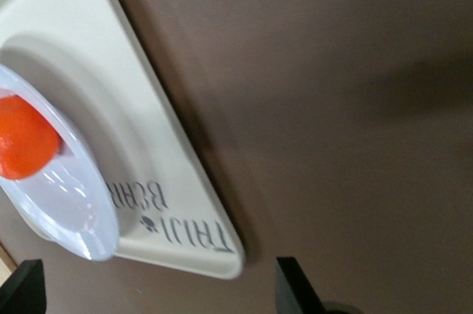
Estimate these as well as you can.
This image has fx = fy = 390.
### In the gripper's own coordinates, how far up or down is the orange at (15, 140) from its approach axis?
up 2.5 cm

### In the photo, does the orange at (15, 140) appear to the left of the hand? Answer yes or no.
yes

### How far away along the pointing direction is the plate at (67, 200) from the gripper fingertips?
26.9 cm

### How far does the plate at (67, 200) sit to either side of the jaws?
left 12.1 cm

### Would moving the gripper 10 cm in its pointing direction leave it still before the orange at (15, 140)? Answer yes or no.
yes

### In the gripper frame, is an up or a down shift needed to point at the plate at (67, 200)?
down

